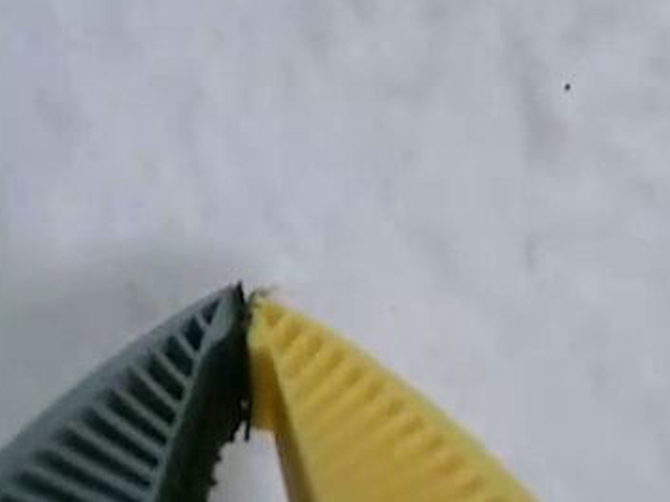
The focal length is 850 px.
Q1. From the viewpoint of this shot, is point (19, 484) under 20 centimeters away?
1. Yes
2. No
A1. 1.

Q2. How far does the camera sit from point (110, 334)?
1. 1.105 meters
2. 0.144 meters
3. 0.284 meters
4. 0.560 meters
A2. 2.

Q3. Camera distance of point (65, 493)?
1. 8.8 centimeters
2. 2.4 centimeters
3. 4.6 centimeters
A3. 1.

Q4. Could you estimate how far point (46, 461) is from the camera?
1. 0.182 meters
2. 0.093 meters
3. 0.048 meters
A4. 2.

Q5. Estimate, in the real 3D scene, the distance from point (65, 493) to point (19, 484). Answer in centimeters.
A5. 0.5 centimeters.

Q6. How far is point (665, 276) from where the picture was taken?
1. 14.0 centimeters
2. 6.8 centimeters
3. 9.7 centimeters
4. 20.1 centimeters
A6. 1.

